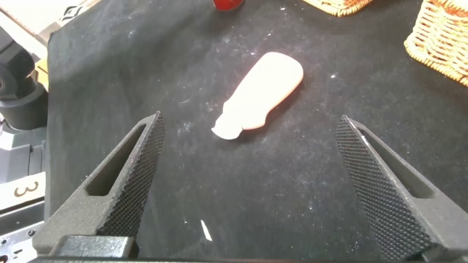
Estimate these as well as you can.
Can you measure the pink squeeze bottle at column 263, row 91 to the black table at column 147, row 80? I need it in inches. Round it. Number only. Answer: 8
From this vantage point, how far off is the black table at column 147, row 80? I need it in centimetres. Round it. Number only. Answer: 38
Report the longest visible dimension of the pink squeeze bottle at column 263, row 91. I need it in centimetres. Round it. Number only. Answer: 12
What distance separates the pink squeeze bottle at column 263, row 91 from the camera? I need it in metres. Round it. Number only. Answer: 0.26
